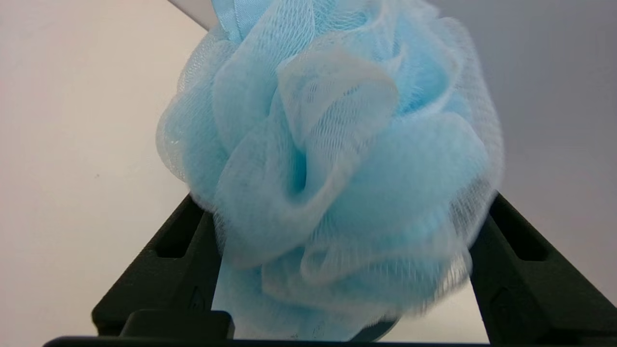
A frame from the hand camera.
Given point (111, 262) and point (543, 117), return the one farther from the camera.
1) point (111, 262)
2) point (543, 117)
1
From where the camera is, is point (52, 297) the more distant one compared to point (43, 36)?
1) Yes
2) No
2
How far away from the viewer does point (421, 325) sit?
1) 7.5 in
2) 4.3 in
1
please estimate depth for point (73, 269)
1) 30.4 in
2) 6.8 in
3) 14.4 in
4) 64.0 in
2
